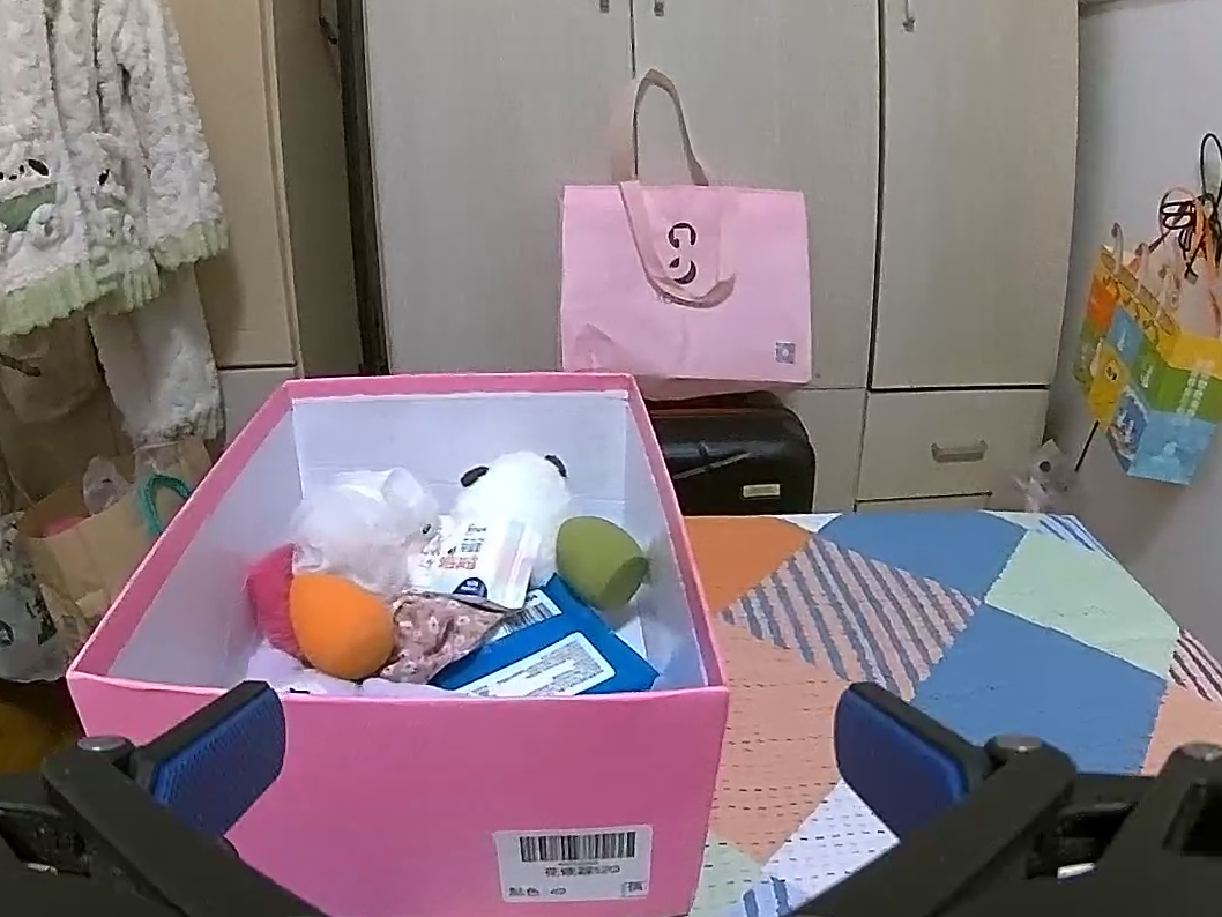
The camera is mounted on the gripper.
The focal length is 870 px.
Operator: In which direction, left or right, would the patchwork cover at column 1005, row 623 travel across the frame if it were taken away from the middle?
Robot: right
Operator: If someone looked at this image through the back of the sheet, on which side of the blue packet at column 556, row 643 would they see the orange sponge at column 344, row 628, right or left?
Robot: right
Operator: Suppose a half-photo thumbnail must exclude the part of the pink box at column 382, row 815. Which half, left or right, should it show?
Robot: right
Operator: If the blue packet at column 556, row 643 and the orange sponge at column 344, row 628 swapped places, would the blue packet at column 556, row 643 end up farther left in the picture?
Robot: yes
